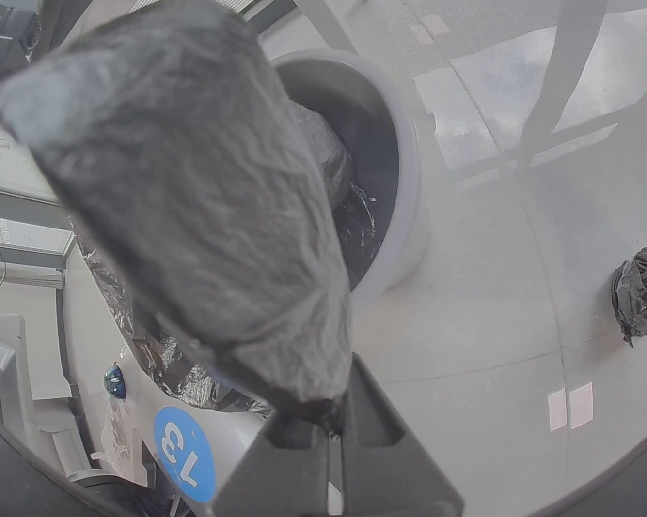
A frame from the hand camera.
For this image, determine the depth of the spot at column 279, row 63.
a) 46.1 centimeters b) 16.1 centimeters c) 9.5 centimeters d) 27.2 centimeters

b)

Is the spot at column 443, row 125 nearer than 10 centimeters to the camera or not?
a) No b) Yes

a)

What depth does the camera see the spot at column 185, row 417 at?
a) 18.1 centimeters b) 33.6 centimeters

a)

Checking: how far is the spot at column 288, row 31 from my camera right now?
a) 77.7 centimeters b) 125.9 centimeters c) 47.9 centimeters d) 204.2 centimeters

c)

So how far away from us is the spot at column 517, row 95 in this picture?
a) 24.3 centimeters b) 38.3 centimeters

a)

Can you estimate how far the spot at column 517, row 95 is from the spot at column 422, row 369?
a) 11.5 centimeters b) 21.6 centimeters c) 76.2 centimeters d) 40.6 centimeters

d)

